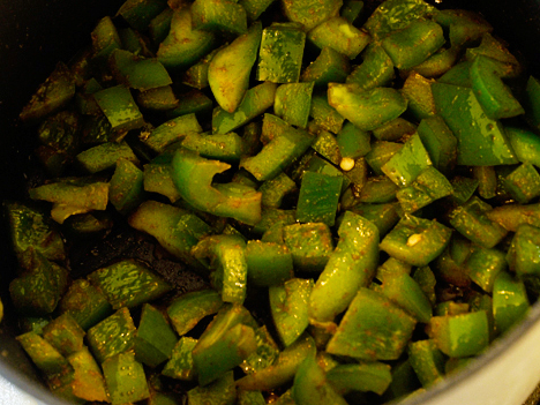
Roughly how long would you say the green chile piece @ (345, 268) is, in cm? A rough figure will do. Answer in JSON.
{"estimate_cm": 3}
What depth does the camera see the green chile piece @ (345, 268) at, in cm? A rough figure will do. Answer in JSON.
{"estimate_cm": 30}
